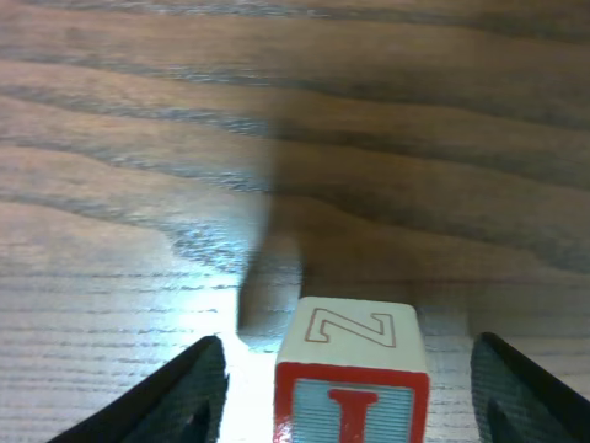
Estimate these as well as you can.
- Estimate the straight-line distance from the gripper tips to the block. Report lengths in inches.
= 0.9
